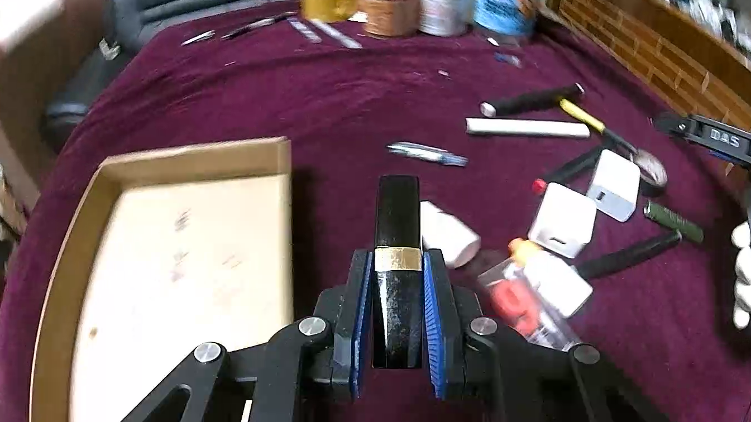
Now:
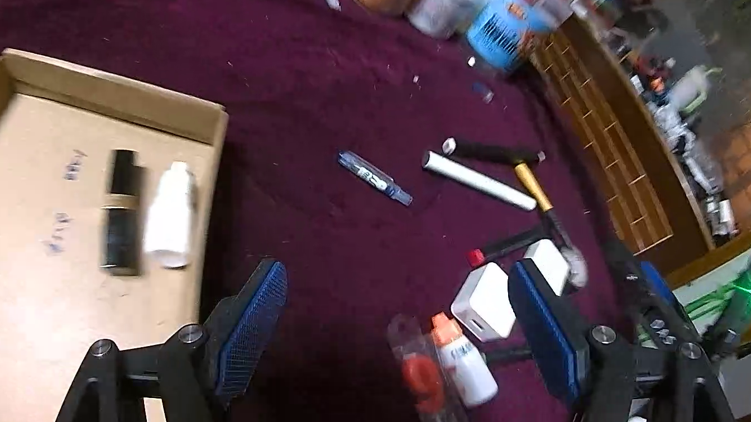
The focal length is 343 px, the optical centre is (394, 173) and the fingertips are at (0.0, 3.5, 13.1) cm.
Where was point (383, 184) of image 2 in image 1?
[436, 156]
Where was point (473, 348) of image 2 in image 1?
[559, 261]
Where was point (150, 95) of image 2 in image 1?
[223, 151]
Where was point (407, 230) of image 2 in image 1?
[468, 184]
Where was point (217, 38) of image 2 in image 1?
[264, 106]
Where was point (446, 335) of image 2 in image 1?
[525, 255]
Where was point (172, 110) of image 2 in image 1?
[242, 155]
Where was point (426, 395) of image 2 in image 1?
[519, 314]
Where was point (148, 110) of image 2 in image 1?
[228, 163]
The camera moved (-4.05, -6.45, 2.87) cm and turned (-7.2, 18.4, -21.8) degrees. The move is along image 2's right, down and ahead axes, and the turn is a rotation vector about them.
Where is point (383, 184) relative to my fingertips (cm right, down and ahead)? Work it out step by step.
In image 1: (436, 156)
Lens distortion: small
Corrected for the turn = (436, 156) rotated by (7.2, -18.4, 21.8) degrees = (339, 109)
Parallax in y = 109 - 184 = -75 px
Pixels from centre = 109 - 173 = -64 px
Depth = (focal length · move down - pixels from centre · move ahead) / parallax = (343 · (-6.45) - (-64) · 2.87) / (-75) = (-2212.35 - (-183.68)) / (-75) = -2028.67 / (-75) = 27.0 cm
Right of the camera = (x - centre x) · depth / focal length = (383 - 394) · 27.0 / 343 = -0.9 cm
Down from the camera = (y - centre y) · depth / focal length = (184 - 173) · 27.0 / 343 = 0.9 cm
Offset = (right, down, depth) - fingertips = (-0.9, 0.9, 27.0) - (0.0, 3.5, 13.1) = (-0.9, -2.6, 13.9) cm
Between the fingers? no
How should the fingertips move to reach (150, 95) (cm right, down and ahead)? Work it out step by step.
In image 1: (223, 151)
Lens distortion: significant, but it mostly cancels in the depth
Corrected for the turn = (223, 151) rotated by (7.2, -18.4, 21.8) degrees = (85, -9)
Parallax in y = -9 - 95 = -104 px
Pixels from centre = -9 - 173 = -182 px
Depth = (focal length · move down - pixels from centre · move ahead) / parallax = (343 · (-6.45) - (-182) · 2.87) / (-104) = (-2212.35 - (-522.34)) / (-104) = -1690.01 / (-104) = 16.3 cm
Right of the camera ≈ -14.5 cm
Down from the camera ≈ -4.6 cm
Offset = (right, down, depth) - fingertips = (-14.5, -4.6, 16.3) - (0.0, 3.5, 13.1) = (-14.5, -8.1, 3.2) cm
Between the fingers? no
